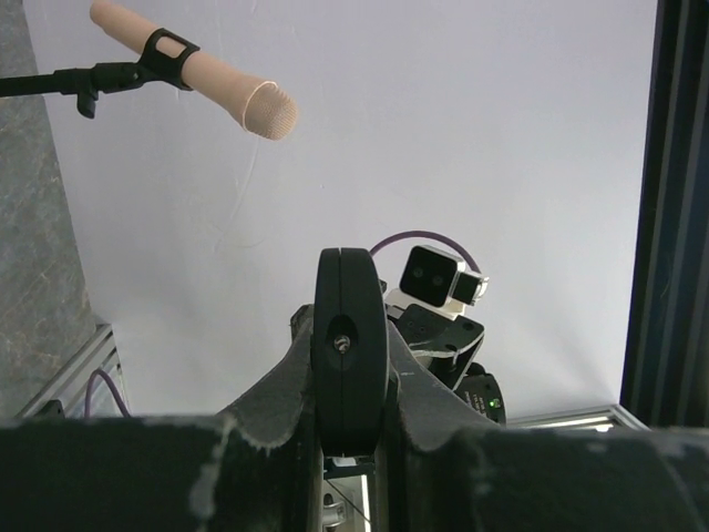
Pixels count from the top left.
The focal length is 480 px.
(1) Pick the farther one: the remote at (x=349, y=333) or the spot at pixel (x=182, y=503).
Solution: remote at (x=349, y=333)
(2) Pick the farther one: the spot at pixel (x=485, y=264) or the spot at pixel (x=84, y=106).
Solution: spot at pixel (x=485, y=264)
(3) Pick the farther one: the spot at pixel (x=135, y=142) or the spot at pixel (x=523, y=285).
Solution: spot at pixel (x=523, y=285)
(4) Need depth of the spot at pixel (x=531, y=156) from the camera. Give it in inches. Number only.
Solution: 31.2
